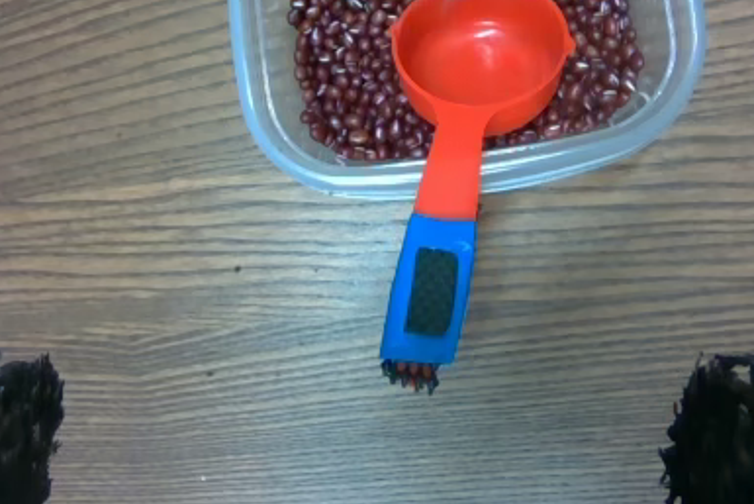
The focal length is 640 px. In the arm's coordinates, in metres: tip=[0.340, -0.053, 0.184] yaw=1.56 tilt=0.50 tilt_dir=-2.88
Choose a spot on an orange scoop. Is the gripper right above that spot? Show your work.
Orange scoop: pixel (478, 57)
Where the gripper would land: (423, 298)
Error right in the image ≈ 0.016 m
Error up in the image ≈ 0.086 m
Image right, in the arm's axes = (cos(yaw), sin(yaw)) = (cos(1.56), sin(1.56)) = (0.011, 1.000)
Image up, in the arm's axes = (-sin(yaw), cos(yaw)) = (-1.000, 0.011)
Move = error right · image right + error up · image up = 0.016 · (0.011, 1.000) + 0.086 · (-1.000, 0.011) = (-0.086, 0.017) m
Goal = tip + move = (0.340, -0.053) + (-0.086, 0.017) = (0.254, -0.036) m
Distance to move = √((-0.086)² + 0.017²) = 0.088 m
Lined up (within 0.02 m)? 0.088 ≥ 0.02, so no
